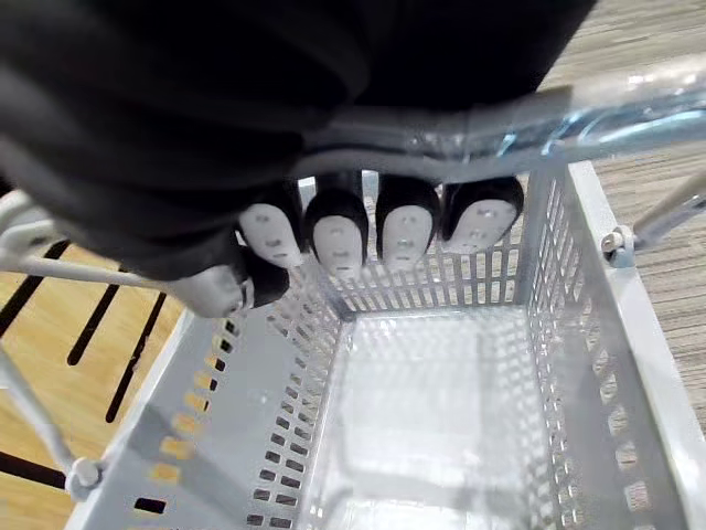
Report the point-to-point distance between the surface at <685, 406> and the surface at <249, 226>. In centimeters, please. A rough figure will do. around 14 cm
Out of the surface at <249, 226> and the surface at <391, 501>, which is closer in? the surface at <249, 226>
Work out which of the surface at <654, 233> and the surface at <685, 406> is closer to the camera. the surface at <685, 406>
